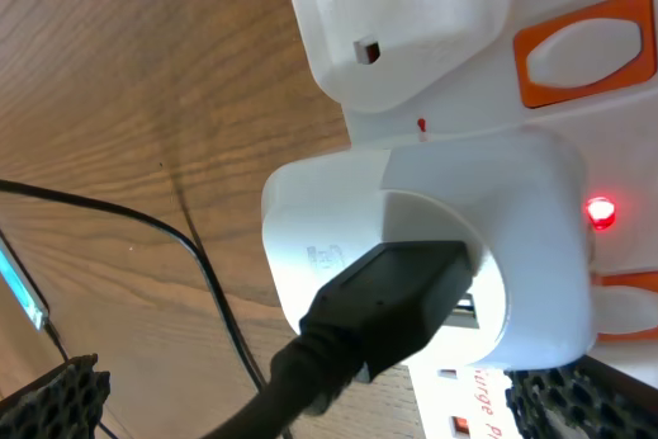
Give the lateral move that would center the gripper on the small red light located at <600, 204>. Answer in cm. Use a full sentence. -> In the left-right direction, the small red light located at <600, 204> is displaced from the claw by 6.3 centimetres right.
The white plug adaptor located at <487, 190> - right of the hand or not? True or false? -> true
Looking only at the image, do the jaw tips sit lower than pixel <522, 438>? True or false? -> False.
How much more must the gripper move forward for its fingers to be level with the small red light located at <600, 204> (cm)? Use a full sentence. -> The along-axis distance from the fingertips to the small red light located at <600, 204> works out to 0.5 centimetres.
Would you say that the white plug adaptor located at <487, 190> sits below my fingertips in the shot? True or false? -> False.
